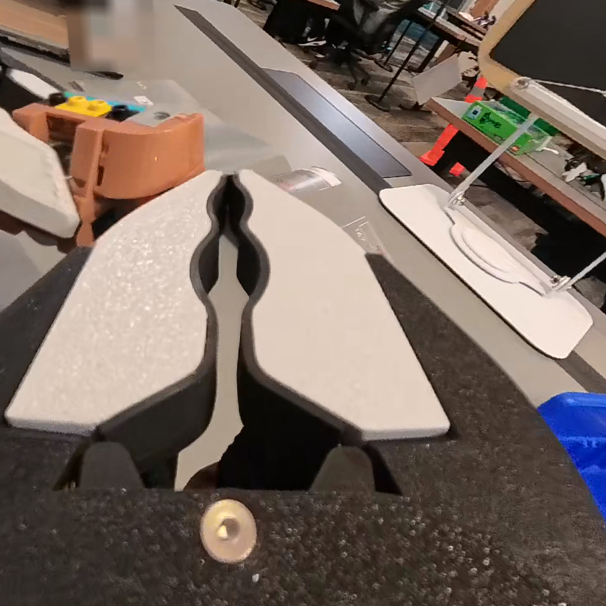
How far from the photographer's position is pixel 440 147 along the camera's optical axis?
3.356 meters

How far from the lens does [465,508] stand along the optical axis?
6.6cm

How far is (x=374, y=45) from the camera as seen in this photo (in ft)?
12.400

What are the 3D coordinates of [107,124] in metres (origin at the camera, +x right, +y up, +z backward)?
(-0.053, 0.048, -0.112)

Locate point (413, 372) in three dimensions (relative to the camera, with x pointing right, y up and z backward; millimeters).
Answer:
(16, -9, -80)

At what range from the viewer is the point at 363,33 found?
359.9cm

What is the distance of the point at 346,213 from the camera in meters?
0.388

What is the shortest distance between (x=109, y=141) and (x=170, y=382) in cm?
7.1

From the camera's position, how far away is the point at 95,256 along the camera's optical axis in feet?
0.289

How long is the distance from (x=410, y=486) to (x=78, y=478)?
42 mm

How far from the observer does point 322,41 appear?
13.793 feet

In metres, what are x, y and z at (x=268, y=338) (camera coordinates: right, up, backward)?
(-0.007, -0.005, -0.080)

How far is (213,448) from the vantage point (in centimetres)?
23.3

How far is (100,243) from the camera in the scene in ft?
0.299
